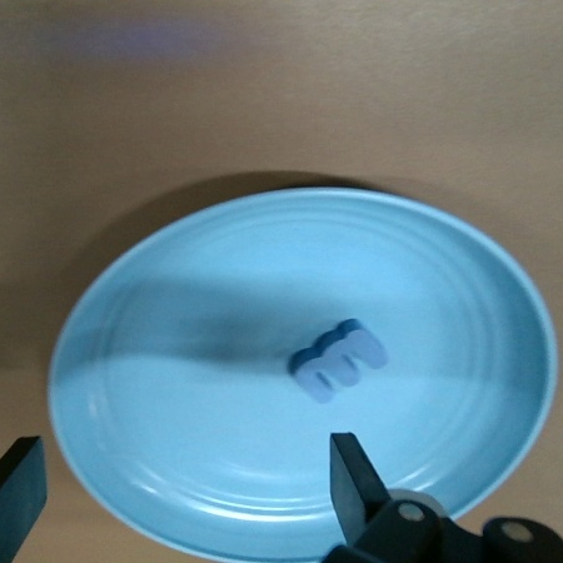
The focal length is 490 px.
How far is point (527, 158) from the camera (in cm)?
16.8
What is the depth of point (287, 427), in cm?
22.1
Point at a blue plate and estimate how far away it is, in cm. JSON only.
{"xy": [194, 339], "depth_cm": 19.7}
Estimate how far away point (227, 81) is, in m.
0.156
